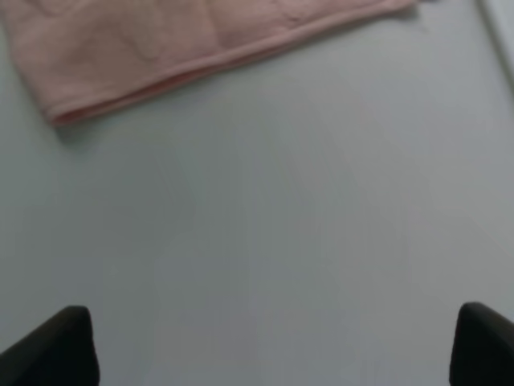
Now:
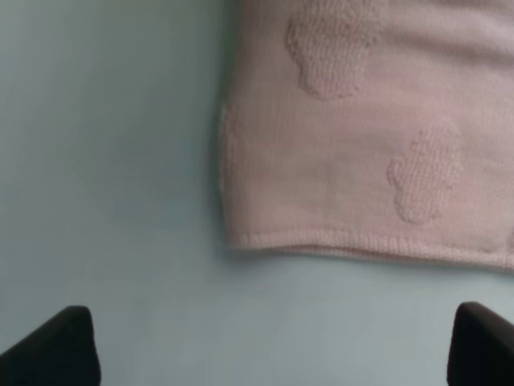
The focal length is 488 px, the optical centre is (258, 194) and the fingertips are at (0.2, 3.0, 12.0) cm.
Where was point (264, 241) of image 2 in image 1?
[63, 108]
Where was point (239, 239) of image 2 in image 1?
[47, 113]
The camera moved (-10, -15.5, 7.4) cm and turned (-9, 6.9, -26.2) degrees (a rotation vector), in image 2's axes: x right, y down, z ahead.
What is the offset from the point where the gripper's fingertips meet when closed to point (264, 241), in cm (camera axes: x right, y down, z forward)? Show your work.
Match in image 1: (63, 108)
Lens distortion: small
Corrected for the turn = (63, 108) rotated by (9, -6.9, 26.2) degrees = (64, -80)
Shift in y = -80 - 241 = -321 px
Pixels from centre = -80 - 194 = -274 px
Depth = (focal length × move down - pixels from centre × move ahead) / shift = (488 × (-15.5) - (-274) × 7.4) / (-321) = (-7564 - (-2027.6)) / (-321) = -5536.4 / (-321) = 17.2 cm
Right of the camera = (x - centre x) × depth / focal length = (264 - 258) × 17.2 / 488 = 0.2 cm
Down from the camera = (y - centre y) × depth / focal length = (241 - 194) × 17.2 / 488 = 1.7 cm
Offset = (right, down, depth) - fingertips = (0.2, 1.7, 17.2) - (0.2, 3.0, 12.0) = (0.0, -1.3, 5.2) cm
Between the fingers? no
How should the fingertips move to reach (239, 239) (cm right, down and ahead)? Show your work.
Match in image 1: (47, 113)
Lens distortion: small
Corrected for the turn = (47, 113) rotated by (9, -6.9, 26.2) degrees = (45, -84)
Shift in y = -84 - 239 = -323 px
Pixels from centre = -84 - 194 = -278 px
Depth = (focal length × move down - pixels from centre × move ahead) / shift = (488 × (-15.5) - (-278) × 7.4) / (-323) = (-7564 - (-2057.2)) / (-323) = -5506.8 / (-323) = 17.0 cm
Right of the camera = (x - centre x) × depth / focal length = (239 - 258) × 17.0 / 488 = -0.7 cm
Down from the camera = (y - centre y) × depth / focal length = (239 - 194) × 17.0 / 488 = 1.6 cm
Offset = (right, down, depth) - fingertips = (-0.7, 1.6, 17.0) - (0.2, 3.0, 12.0) = (-0.9, -1.4, 5.0) cm
Between the fingers? no
